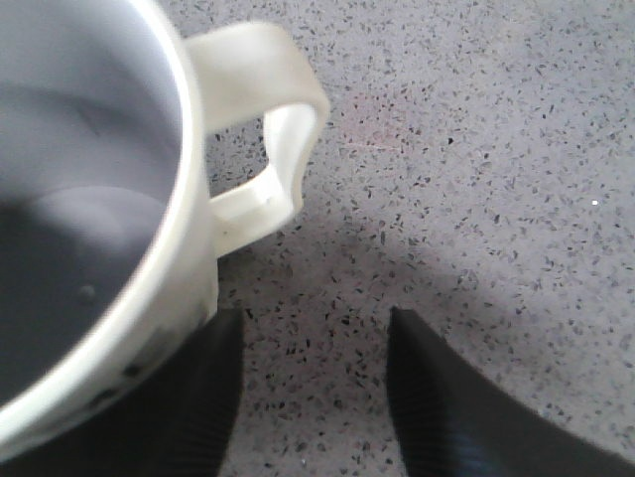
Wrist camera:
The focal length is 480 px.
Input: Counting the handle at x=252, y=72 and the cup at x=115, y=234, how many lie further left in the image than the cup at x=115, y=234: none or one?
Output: none
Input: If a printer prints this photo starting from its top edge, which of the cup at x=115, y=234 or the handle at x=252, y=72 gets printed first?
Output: the handle
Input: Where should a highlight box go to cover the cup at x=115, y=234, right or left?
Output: left
